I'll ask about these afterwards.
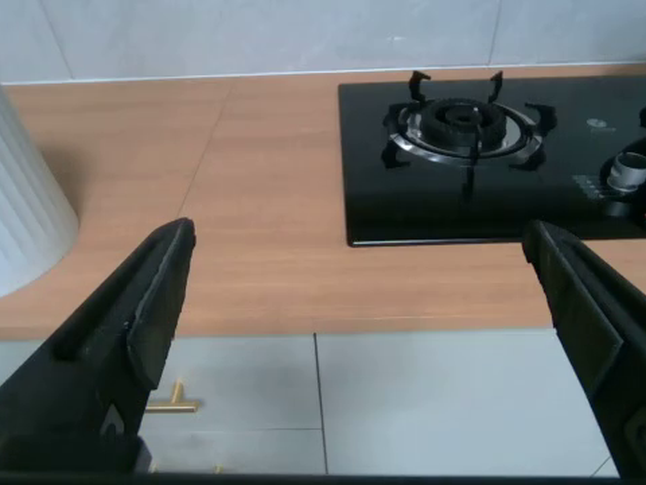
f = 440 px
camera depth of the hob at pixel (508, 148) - 57 cm
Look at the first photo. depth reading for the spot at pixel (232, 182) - 54 cm
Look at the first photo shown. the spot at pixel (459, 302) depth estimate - 41 cm
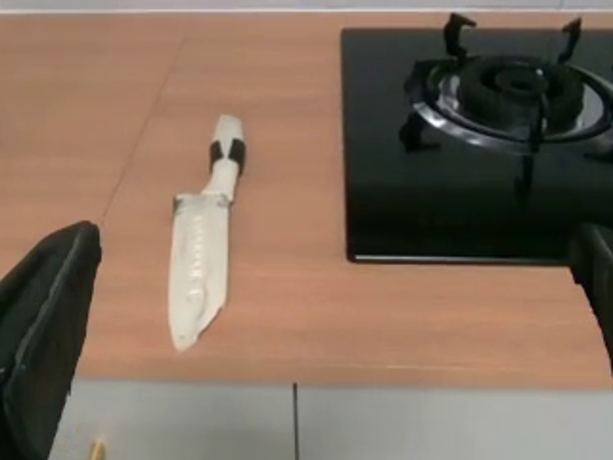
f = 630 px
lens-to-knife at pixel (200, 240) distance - 46 cm
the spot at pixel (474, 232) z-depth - 47 cm
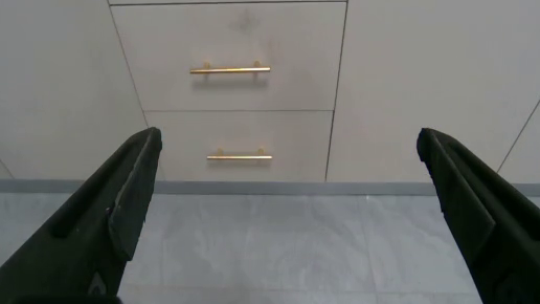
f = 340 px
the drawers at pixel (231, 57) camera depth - 64 cm
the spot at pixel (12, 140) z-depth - 84 cm
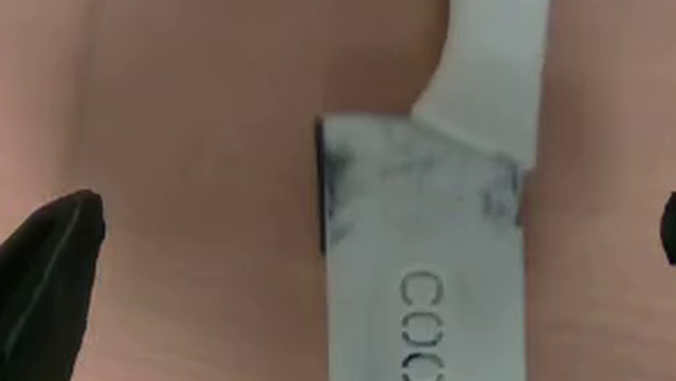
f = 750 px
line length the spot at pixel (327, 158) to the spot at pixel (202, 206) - 3 cm
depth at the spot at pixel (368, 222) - 18 cm
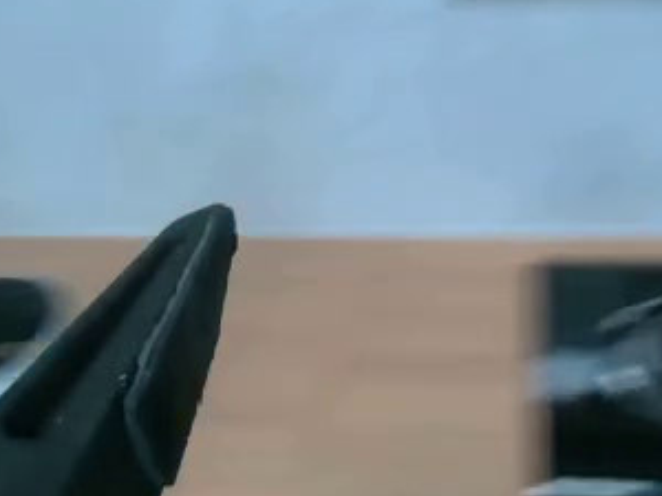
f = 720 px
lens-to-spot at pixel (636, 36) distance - 74 cm
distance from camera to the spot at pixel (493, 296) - 77 cm
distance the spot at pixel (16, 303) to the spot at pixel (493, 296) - 46 cm
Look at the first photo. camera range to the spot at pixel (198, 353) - 45 cm
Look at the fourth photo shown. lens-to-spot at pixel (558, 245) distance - 19 cm
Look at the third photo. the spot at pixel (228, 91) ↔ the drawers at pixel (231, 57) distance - 8 cm
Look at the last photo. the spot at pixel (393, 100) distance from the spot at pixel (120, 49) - 32 cm
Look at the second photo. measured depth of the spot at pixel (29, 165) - 55 cm
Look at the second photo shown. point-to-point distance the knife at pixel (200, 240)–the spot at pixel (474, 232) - 20 cm
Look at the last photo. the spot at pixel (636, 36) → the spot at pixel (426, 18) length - 23 cm
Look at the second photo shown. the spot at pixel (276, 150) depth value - 56 cm
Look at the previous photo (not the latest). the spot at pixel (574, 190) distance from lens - 19 cm
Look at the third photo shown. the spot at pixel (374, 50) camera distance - 63 cm
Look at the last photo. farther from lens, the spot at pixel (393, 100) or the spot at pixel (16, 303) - The spot at pixel (393, 100)
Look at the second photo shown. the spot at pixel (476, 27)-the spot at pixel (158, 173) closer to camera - The spot at pixel (158, 173)
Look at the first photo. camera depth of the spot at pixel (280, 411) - 55 cm
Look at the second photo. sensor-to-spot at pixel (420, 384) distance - 40 cm
